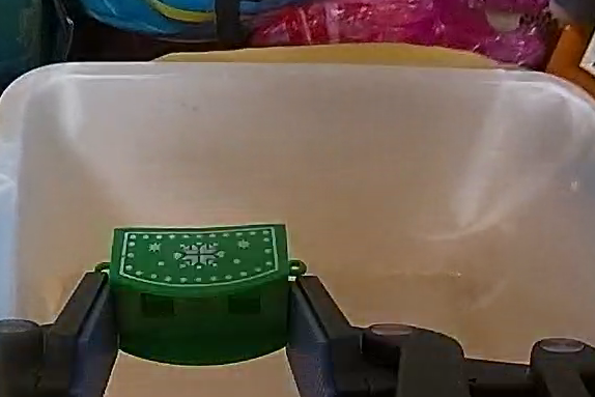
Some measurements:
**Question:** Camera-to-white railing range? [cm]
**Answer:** no white railing visible

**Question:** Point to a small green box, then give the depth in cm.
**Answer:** column 201, row 288, 13.3 centimetres

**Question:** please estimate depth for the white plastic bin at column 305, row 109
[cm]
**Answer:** approx. 32.9 centimetres

